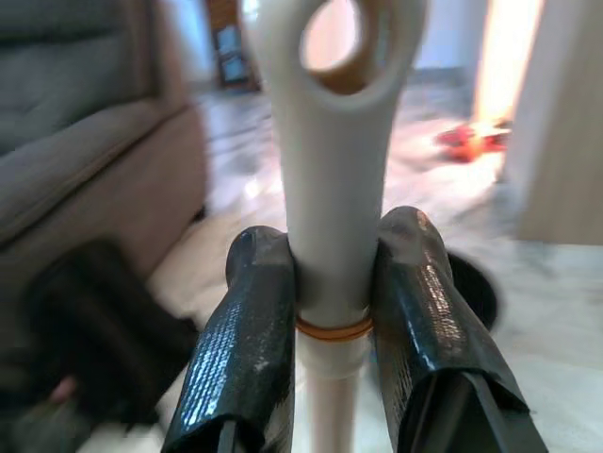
Estimate how far from the lens the smooth white plastic broom handle at x=330, y=170 is. Use a full sentence.
From where the picture was taken, the smooth white plastic broom handle at x=330, y=170 is about 2.7 inches away.

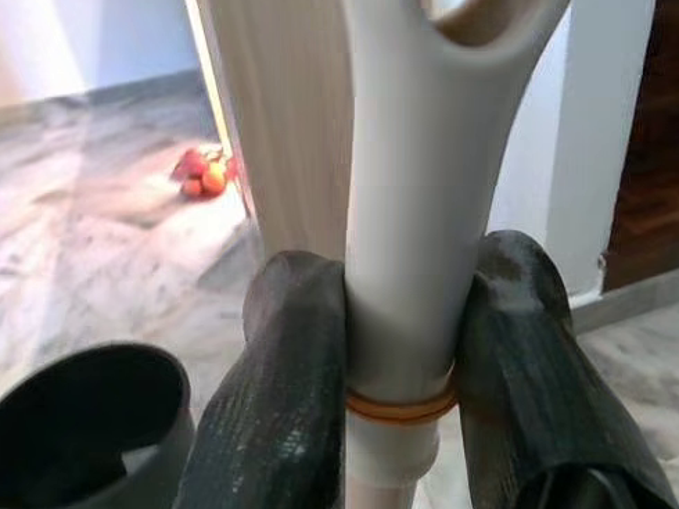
Estimate how far from the lens pixel x=455, y=142 is. Use a full sentence.
From where the picture was taken, pixel x=455, y=142 is about 2.6 inches away.

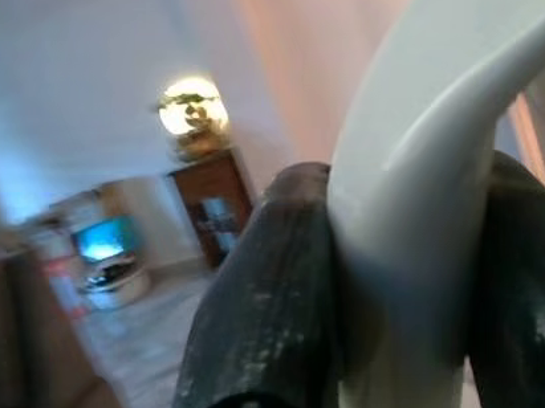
Estimate how far from the lens pixel x=390, y=179 is. Use a full sentence.
From where the picture was taken, pixel x=390, y=179 is about 2.4 inches away.

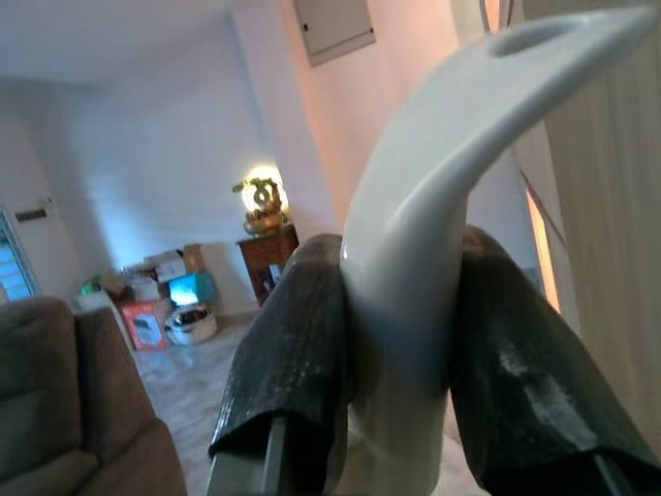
Estimate how far from the lens pixel x=559, y=140 is. Use a full sentence.
From where the picture was taken, pixel x=559, y=140 is about 24.2 inches away.

